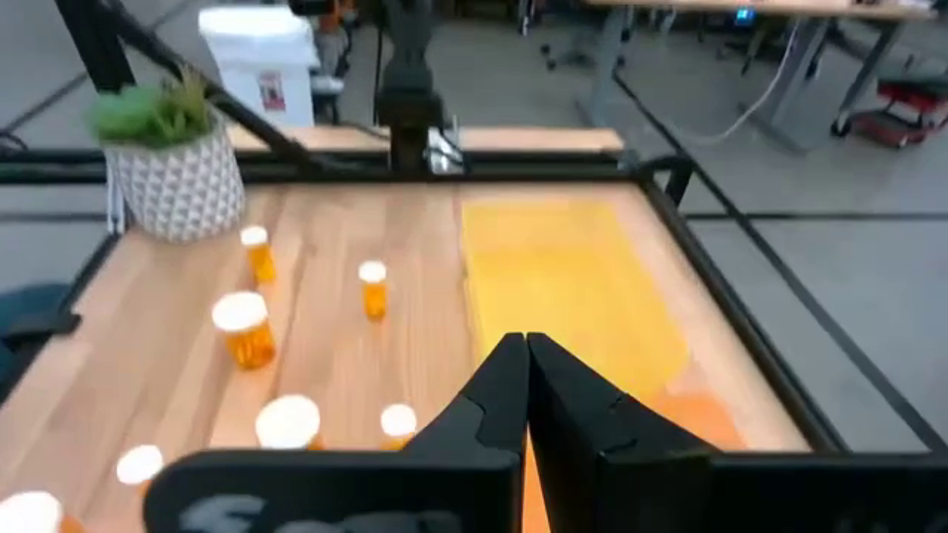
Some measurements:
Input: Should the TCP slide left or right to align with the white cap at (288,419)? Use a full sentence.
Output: In the photo, the white cap at (288,419) is found to the left of the gripper.
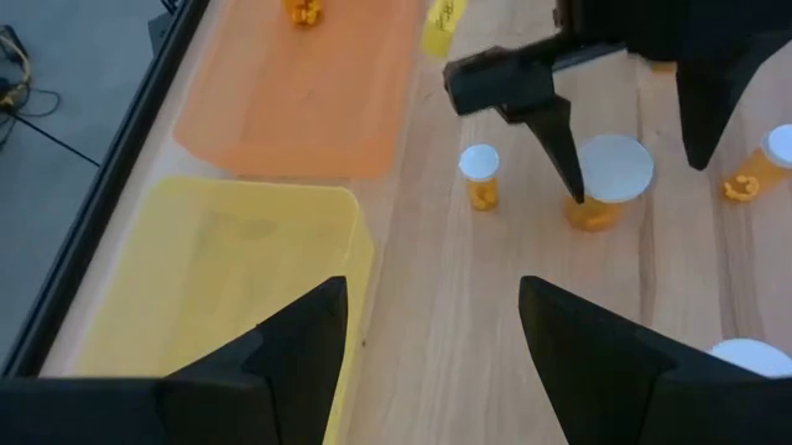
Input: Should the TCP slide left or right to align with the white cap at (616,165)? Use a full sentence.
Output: In the photo, the white cap at (616,165) is found to the right of the gripper.
